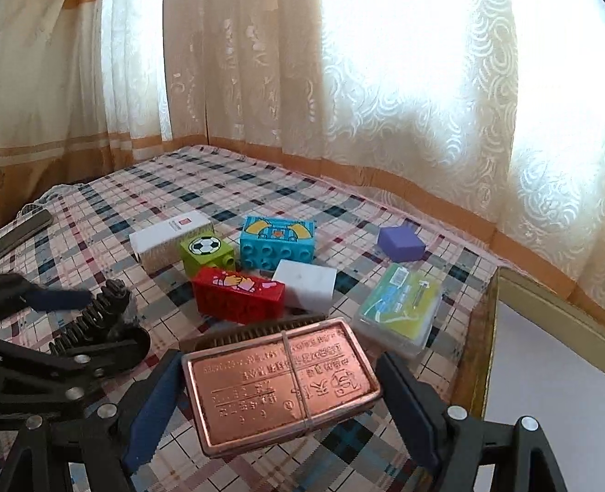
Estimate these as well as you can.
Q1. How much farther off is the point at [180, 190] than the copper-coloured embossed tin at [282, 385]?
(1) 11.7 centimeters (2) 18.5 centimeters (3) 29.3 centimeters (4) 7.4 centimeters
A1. 3

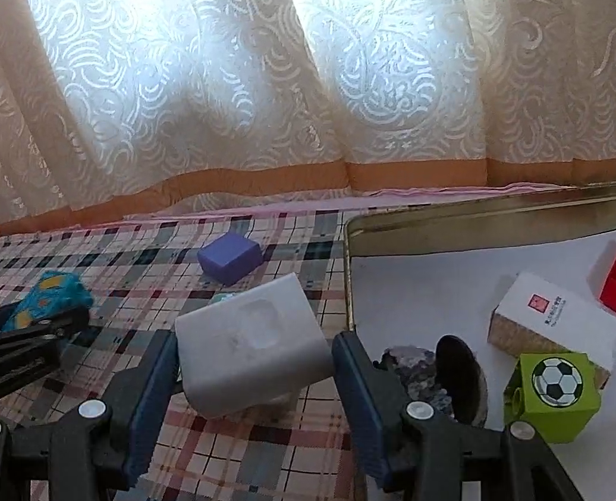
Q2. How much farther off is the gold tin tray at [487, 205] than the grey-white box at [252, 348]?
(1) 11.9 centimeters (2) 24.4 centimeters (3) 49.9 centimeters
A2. 1

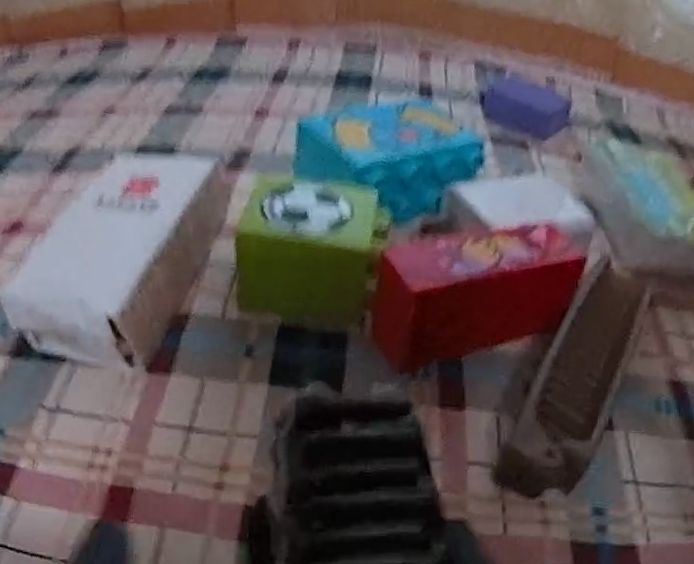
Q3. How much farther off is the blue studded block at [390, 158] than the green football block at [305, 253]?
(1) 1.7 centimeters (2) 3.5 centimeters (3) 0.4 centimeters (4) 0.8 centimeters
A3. 2

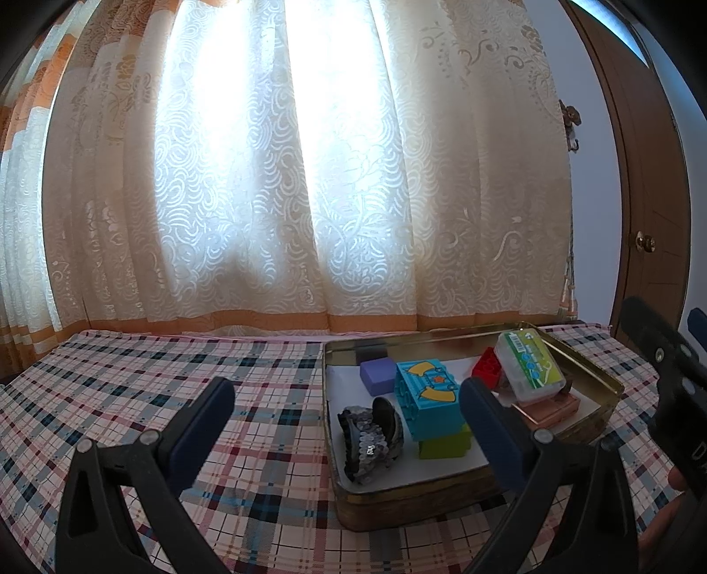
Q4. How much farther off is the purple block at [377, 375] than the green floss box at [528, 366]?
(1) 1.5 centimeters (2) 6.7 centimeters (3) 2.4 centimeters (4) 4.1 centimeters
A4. 2

